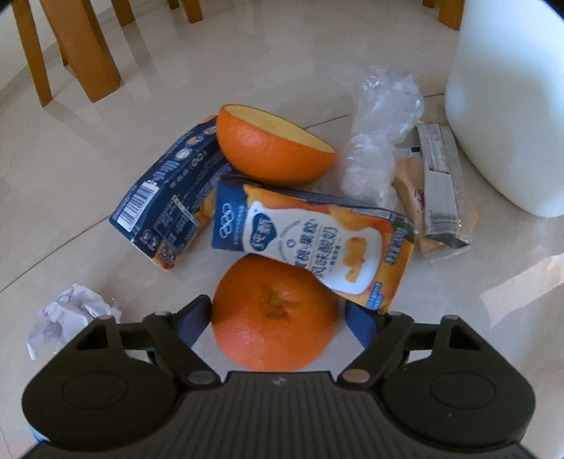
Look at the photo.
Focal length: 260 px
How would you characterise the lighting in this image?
Bright enough, soft and fairly even
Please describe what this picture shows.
A black gripper is positioned around a round orange object on a pale tiled floor, among printed packages, a piece of orange peel and crumpled wrappers, with a white rounded object nearby.
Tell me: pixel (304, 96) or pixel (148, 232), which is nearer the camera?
Pixel (148, 232)
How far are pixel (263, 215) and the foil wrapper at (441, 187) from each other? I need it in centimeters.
13.9cm
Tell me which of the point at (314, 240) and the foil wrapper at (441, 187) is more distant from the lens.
The foil wrapper
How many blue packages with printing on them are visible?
There are two blue packages with printing on them.
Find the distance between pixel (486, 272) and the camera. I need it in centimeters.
17.7cm
